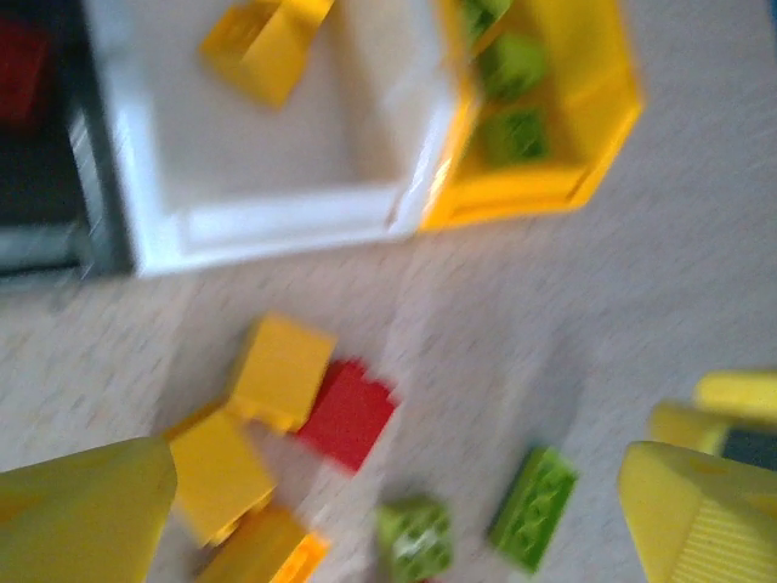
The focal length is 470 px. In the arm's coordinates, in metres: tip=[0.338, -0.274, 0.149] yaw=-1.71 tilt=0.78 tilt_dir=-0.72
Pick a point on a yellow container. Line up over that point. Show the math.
Yellow container: at (589, 97)
Going straight down, the gripper lands at: (267, 415)
Gap right in the image ≈ 0.161 m
Gap up in the image ≈ 0.164 m
Image right, in the arm's axes = (cos(yaw), sin(yaw)) = (cos(-1.71), sin(-1.71)) = (-0.139, -0.990)
Image up, in the arm's axes = (-sin(yaw), cos(yaw)) = (0.990, -0.139)
Move = gap right × image right + gap up × image up = 0.161 × (-0.139, -0.990) + 0.164 × (0.990, -0.139) = (0.140, -0.182) m
New position = tip + move = (0.338, -0.274) + (0.140, -0.182) = (0.478, -0.456) m
Length of the move = √(0.140² + (-0.182)²) = 0.230 m
Lined up already (within 0.02 m)? 0.230 ≥ 0.02, so no
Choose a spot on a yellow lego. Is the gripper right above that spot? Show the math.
Yellow lego: at (282, 367)
Going straight down, the gripper lands at: (267, 415)
Gap right in the image ≈ 0.004 m
Gap up in the image ≈ 0.019 m
Image right, in the arm's axes = (cos(yaw), sin(yaw)) = (cos(-1.71), sin(-1.71)) = (-0.139, -0.990)
Image up, in the arm's axes = (-sin(yaw), cos(yaw)) = (0.990, -0.139)
Move = gap right × image right + gap up × image up = 0.004 × (-0.139, -0.990) + 0.019 × (0.990, -0.139) = (0.018, -0.007) m
New position = tip + move = (0.338, -0.274) + (0.018, -0.007) = (0.356, -0.281) m
Length of the move = √(0.018² + (-0.007)²) = 0.019 m
Lined up (within 0.02 m)? 0.019 < 0.02, so yes
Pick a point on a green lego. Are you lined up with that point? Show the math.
Green lego: at (527, 519)
Going straight down, the gripper lands at: (267, 415)
Gap right in the image ≈ 0.148 m
Gap up in the image ≈ -0.064 m
Image right, in the arm's axes = (cos(yaw), sin(yaw)) = (cos(-1.71), sin(-1.71)) = (-0.139, -0.990)
Image up, in the arm's axes = (-sin(yaw), cos(yaw)) = (0.990, -0.139)
Move = gap right × image right + gap up × image up = 0.148 × (-0.139, -0.990) + (-0.064) × (0.990, -0.139) = (-0.084, -0.138) m
New position = tip + move = (0.338, -0.274) + (-0.084, -0.138) = (0.254, -0.412) m
Length of the move = √((-0.084)² + (-0.138)²) = 0.162 m
Lined up (within 0.02 m)? 0.162 ≥ 0.02, so no
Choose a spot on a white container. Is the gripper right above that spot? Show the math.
White container: at (231, 179)
Going straight down, the gripper lands at: (267, 415)
Gap right in the image ≈ -0.015 m
Gap up in the image ≈ 0.104 m
Image right, in the arm's axes = (cos(yaw), sin(yaw)) = (cos(-1.71), sin(-1.71)) = (-0.139, -0.990)
Image up, in the arm's axes = (-sin(yaw), cos(yaw)) = (0.990, -0.139)
Move = gap right × image right + gap up × image up = -0.015 × (-0.139, -0.990) + 0.104 × (0.990, -0.139) = (0.105, 0.000) m
New position = tip + move = (0.338, -0.274) + (0.105, 0.000) = (0.443, -0.274) m
Length of the move = √(0.105² + 0.000²) = 0.105 m
Lined up (within 0.02 m)? 0.105 ≥ 0.02, so no
